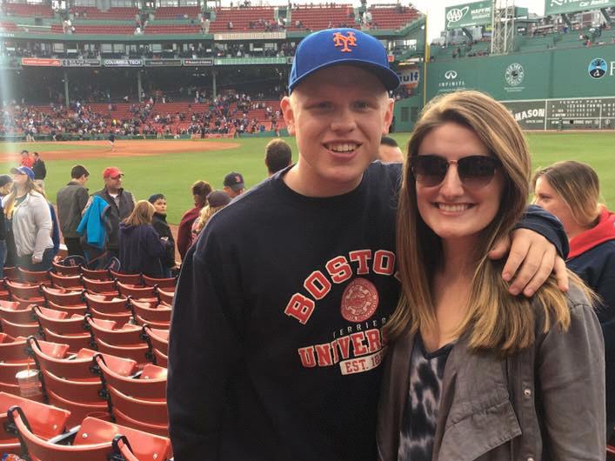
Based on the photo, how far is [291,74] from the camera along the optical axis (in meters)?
1.72

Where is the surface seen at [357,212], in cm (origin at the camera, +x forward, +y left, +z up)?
(174, -14, 5)

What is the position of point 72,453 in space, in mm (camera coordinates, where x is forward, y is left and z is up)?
(2354, 944, -896)

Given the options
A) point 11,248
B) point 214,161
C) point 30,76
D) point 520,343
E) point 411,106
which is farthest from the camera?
point 30,76

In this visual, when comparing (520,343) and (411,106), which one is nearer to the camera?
(520,343)

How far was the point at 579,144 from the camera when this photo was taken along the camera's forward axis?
94.7ft

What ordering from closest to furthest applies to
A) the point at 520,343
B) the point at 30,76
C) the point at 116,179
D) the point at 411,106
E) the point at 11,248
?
the point at 520,343 → the point at 116,179 → the point at 11,248 → the point at 411,106 → the point at 30,76

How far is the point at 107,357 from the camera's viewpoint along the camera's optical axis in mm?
3888

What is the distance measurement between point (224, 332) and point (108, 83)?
64.0 meters

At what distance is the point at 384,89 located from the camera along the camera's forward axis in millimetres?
1710

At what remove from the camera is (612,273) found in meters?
2.53

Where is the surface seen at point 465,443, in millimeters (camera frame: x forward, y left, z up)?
(1405, -366, -494)

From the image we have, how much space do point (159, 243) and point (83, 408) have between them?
389 centimetres

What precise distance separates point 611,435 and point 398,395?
1.60 meters

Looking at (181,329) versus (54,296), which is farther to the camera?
(54,296)

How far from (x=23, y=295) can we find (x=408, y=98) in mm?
45246

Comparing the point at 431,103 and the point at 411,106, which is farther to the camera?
the point at 411,106

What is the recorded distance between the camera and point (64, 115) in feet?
176

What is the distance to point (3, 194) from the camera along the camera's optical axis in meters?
9.28

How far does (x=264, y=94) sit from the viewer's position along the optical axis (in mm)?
60458

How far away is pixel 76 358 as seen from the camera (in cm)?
395

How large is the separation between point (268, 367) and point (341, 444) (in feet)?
0.98

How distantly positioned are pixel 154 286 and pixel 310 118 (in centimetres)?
605
